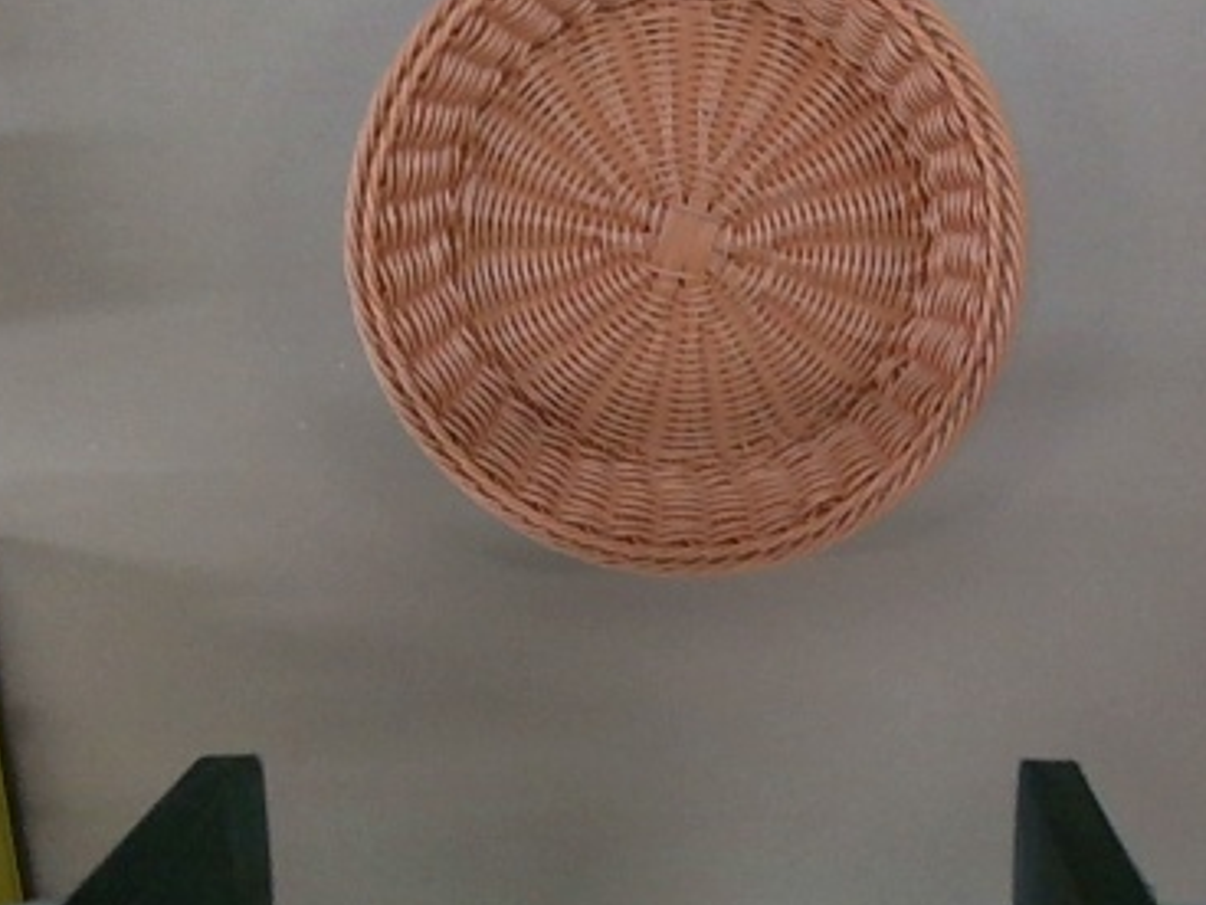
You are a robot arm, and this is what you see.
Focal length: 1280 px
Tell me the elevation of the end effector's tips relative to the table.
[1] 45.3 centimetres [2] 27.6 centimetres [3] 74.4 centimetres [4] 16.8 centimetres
1
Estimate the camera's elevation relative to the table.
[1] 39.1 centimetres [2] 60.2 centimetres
2
